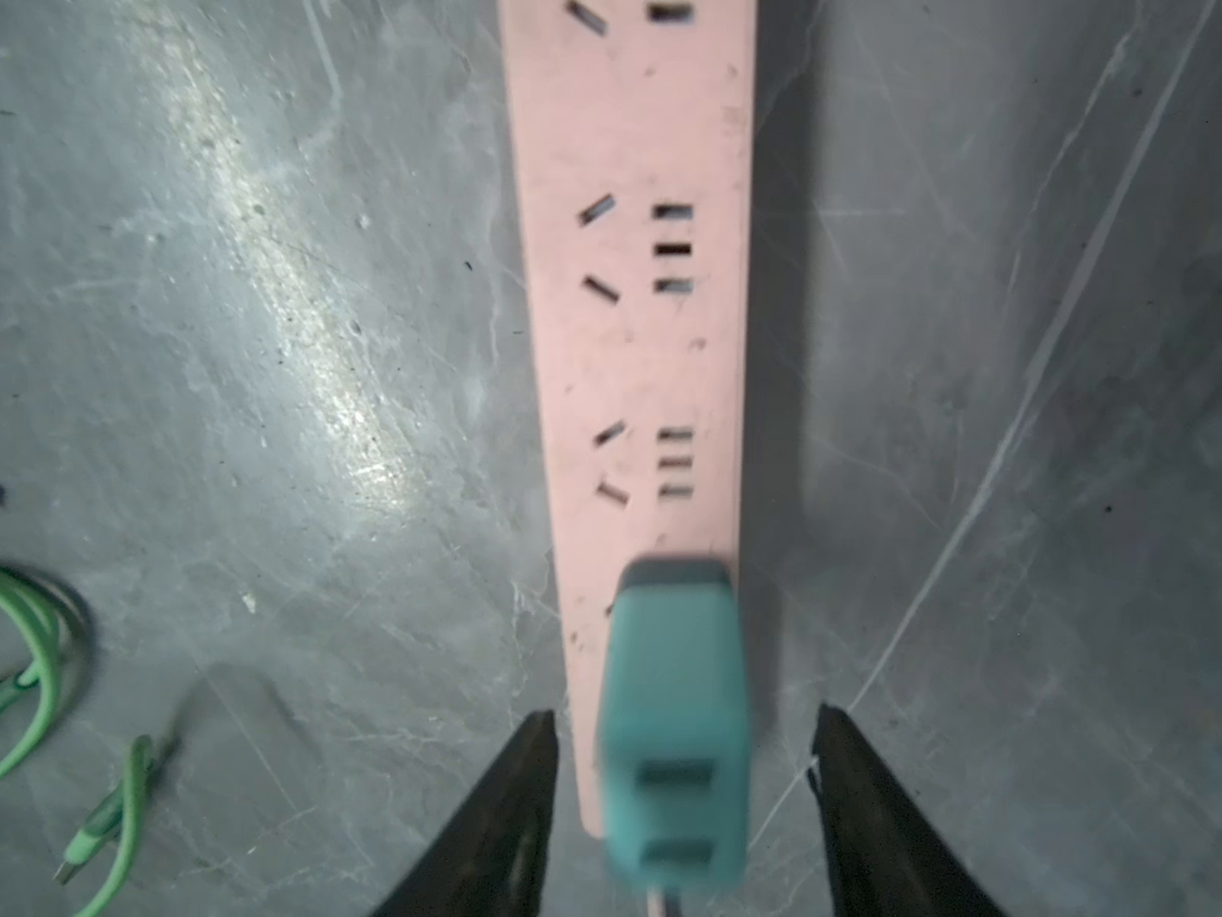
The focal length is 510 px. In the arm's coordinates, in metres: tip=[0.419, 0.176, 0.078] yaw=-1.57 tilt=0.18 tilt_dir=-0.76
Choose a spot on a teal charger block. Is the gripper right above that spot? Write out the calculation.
Teal charger block: pixel (671, 716)
Going straight down, the gripper lands at: (673, 739)
Gap right in the picture ~ 0.000 m
Gap up in the picture ~ 0.005 m
Picture right, in the arm's axes = (cos(yaw), sin(yaw)) = (cos(-1.57), sin(-1.57)) = (0.001, -1.000)
Picture up, in the arm's axes = (-sin(yaw), cos(yaw)) = (1.000, 0.001)
Move = gap right * picture right + gap up * picture up = 0.000 * (0.001, -1.000) + 0.005 * (1.000, 0.001) = (0.005, 0.000) m
Target = tip + move = (0.419, 0.176) + (0.005, 0.000) = (0.424, 0.176) m
Distance to move = sqrt(0.005**2 + 0.000**2) = 0.005 m
Lined up (within 0.02 m)? 0.005 < 0.02, so yes
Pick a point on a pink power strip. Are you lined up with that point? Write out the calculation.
Pink power strip: pixel (629, 277)
Going straight down, the gripper lands at: (673, 739)
Gap right in the picture ~ -0.005 m
Gap up in the picture ~ 0.075 m
Picture right, in the arm's axes = (cos(yaw), sin(yaw)) = (cos(-1.57), sin(-1.57)) = (0.001, -1.000)
Picture up, in the arm's axes = (-sin(yaw), cos(yaw)) = (1.000, 0.001)
Move = gap right * picture right + gap up * picture up = -0.005 * (0.001, -1.000) + 0.075 * (1.000, 0.001) = (0.075, 0.005) m
Target = tip + move = (0.419, 0.176) + (0.075, 0.005) = (0.494, 0.181) m
Distance to move = sqrt(0.075**2 + 0.005**2) = 0.075 m
Lined up (within 0.02 m)? 0.075 >= 0.02, so no
